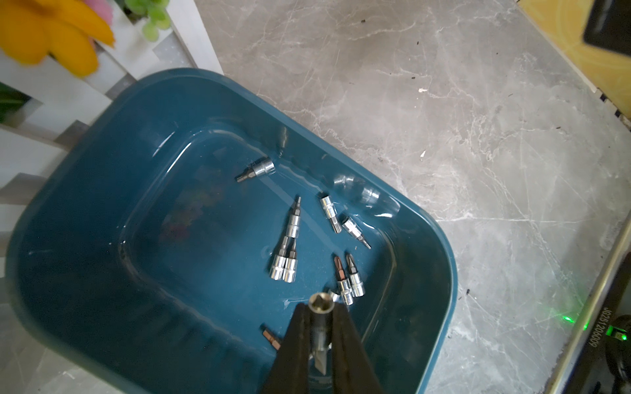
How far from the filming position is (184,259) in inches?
7.12

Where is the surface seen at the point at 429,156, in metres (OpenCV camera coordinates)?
(0.120, -0.035, 0.234)

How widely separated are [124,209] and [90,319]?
0.071m

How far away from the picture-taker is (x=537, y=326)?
231mm

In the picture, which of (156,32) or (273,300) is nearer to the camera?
(156,32)

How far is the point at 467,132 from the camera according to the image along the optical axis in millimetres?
246

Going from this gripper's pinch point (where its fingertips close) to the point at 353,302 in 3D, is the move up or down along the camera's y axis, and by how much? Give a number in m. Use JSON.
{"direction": "down", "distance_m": 0.043}

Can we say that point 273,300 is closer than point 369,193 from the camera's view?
No

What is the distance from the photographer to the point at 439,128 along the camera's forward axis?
24.1 cm

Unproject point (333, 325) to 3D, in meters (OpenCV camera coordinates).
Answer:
(0.006, 0.046, 0.081)

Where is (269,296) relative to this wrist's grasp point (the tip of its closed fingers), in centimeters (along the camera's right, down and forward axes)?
(-4.1, 3.4, 9.3)

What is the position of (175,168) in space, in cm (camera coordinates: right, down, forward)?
(-12.1, -1.8, 18.7)

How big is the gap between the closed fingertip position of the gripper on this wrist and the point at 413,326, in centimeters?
10.7

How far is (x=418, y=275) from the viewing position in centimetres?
17.7

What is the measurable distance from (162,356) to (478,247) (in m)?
0.283

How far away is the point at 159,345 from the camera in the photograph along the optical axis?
141 millimetres

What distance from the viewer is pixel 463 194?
0.236m

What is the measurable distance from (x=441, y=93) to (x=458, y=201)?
11.4cm

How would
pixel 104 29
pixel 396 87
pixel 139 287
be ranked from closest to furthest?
pixel 104 29
pixel 139 287
pixel 396 87

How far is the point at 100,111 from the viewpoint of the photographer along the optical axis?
0.414 ft

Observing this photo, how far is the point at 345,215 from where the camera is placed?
205mm

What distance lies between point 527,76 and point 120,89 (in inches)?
16.02

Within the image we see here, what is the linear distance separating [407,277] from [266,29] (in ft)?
0.854

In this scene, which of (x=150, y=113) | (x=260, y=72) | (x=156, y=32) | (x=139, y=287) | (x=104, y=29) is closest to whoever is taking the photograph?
(x=104, y=29)

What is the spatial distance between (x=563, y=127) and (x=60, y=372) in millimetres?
540

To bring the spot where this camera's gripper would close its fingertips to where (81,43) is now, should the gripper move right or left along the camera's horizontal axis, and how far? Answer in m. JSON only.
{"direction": "left", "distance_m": 0.068}
